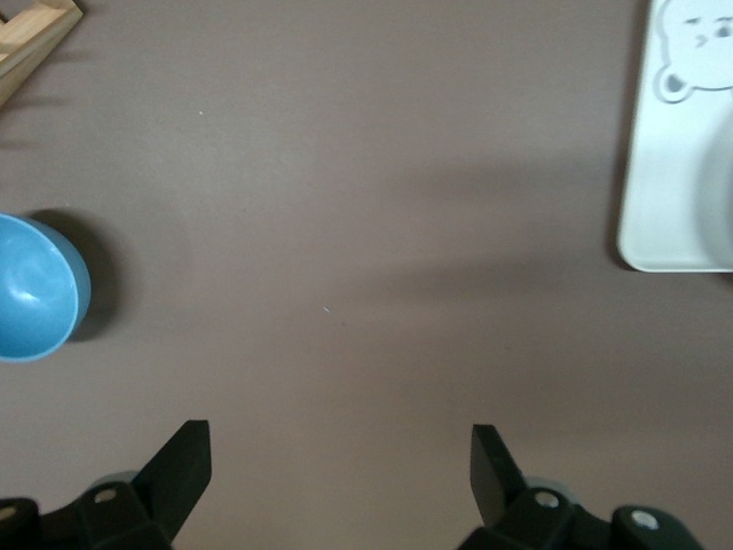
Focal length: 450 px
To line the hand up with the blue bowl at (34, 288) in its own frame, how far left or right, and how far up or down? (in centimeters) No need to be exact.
Left by 32 centimeters and up by 3 centimeters.
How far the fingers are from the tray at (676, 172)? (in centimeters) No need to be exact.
42 centimeters.
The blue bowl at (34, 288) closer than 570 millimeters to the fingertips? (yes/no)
Yes.
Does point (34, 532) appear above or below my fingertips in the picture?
Below.
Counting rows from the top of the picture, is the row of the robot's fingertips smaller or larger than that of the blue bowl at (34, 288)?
Larger.
